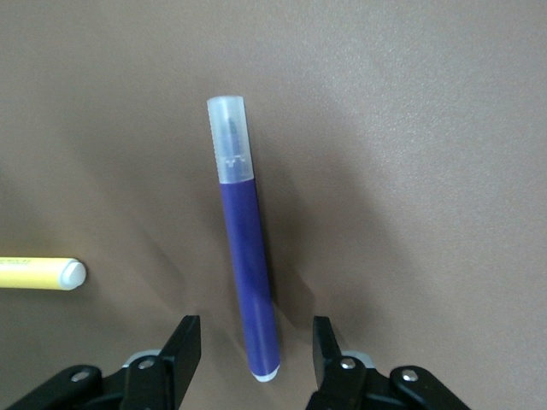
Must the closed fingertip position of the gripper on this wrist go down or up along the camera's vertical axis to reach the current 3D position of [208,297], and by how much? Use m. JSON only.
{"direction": "up", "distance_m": 0.019}

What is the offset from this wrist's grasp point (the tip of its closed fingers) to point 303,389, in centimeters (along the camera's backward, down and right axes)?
(-0.1, 2.9, 2.4)

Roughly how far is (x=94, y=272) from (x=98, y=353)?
4.6 centimetres

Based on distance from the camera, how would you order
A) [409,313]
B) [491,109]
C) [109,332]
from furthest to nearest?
[109,332]
[409,313]
[491,109]

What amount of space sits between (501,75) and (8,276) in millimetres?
237

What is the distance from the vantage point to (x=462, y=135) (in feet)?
0.436

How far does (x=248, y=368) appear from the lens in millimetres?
167

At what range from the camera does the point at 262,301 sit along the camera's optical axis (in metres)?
0.149

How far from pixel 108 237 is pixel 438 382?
0.152 meters

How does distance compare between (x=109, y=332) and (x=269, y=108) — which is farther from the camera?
(x=109, y=332)

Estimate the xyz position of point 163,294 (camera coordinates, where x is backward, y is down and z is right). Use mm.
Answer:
(-165, 43, -56)

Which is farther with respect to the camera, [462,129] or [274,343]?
[274,343]

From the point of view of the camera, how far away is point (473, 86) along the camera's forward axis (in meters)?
0.129

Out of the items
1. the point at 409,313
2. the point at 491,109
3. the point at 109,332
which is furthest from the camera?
the point at 109,332

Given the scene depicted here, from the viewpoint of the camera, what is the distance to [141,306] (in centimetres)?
16.8

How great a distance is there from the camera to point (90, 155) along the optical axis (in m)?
0.155

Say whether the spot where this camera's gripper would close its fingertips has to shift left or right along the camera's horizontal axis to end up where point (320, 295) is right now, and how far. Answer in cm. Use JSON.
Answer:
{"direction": "right", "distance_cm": 3.1}

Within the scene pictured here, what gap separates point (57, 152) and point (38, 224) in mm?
39

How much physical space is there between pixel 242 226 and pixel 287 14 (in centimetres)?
8.8

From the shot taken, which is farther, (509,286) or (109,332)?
(109,332)

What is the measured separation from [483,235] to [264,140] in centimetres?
10.2

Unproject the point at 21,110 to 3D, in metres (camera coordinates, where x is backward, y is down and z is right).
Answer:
(-0.155, -0.046, -0.120)

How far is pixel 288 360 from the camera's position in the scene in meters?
0.164

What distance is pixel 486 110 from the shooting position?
0.427 ft

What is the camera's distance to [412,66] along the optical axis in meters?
0.130

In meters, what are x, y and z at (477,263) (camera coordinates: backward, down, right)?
(-0.143, 0.024, 0.087)

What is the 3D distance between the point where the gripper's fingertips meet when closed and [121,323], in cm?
7.0
